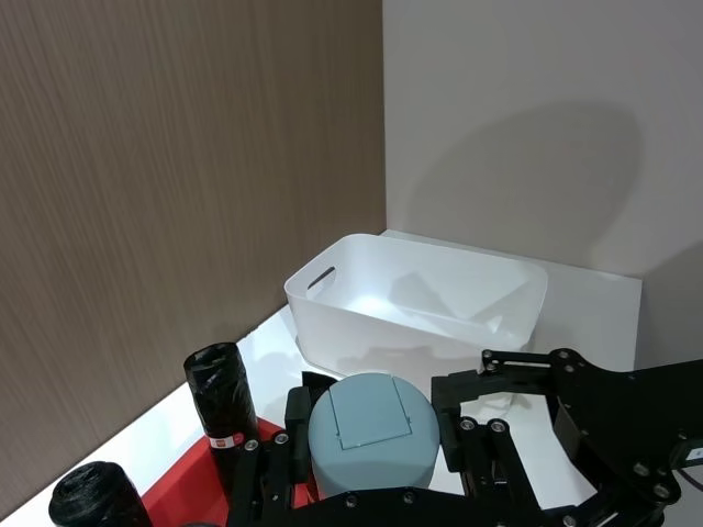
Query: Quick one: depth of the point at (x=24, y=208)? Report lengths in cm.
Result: 37.9 centimeters.
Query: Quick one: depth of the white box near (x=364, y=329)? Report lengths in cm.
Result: 49.3 centimeters.
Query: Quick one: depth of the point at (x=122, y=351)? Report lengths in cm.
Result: 49.0 centimeters.
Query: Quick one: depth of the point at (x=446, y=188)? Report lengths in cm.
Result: 85.6 centimeters.
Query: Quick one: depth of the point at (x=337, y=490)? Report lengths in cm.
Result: 16.1 centimeters.
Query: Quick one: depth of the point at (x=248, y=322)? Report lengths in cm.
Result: 65.9 centimeters.
